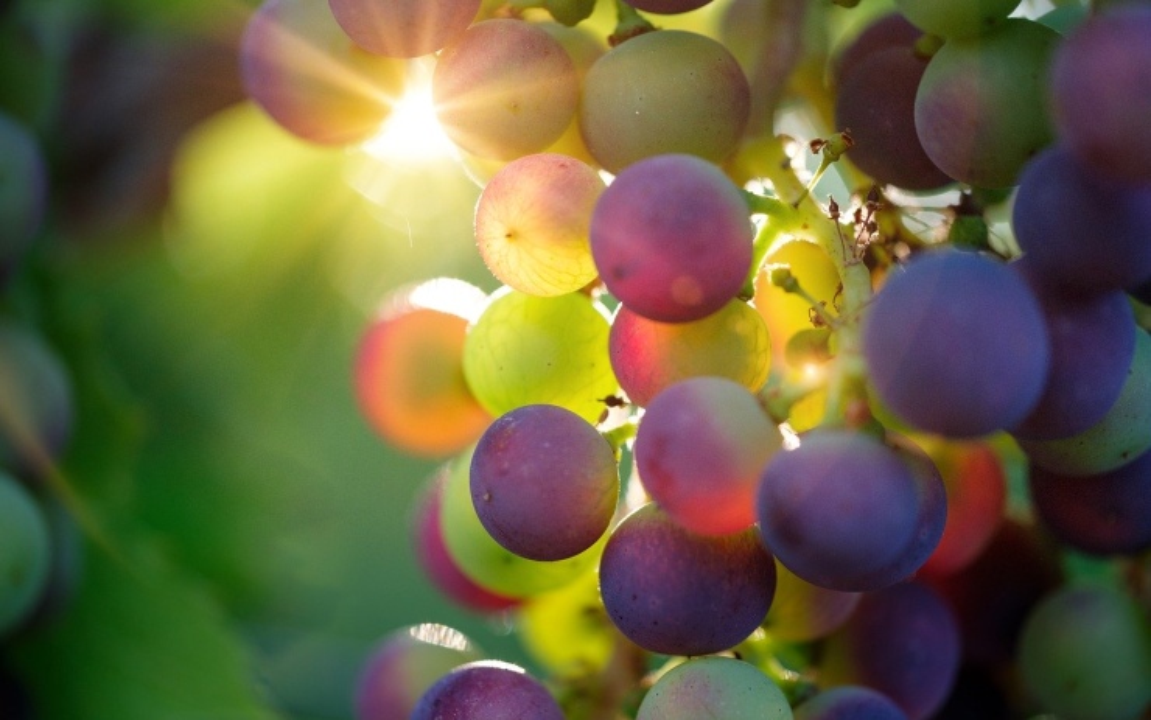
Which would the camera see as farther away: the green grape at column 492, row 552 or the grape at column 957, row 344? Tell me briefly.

The green grape is the farther one.

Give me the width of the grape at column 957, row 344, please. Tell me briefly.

It measures about 1.4 centimetres.

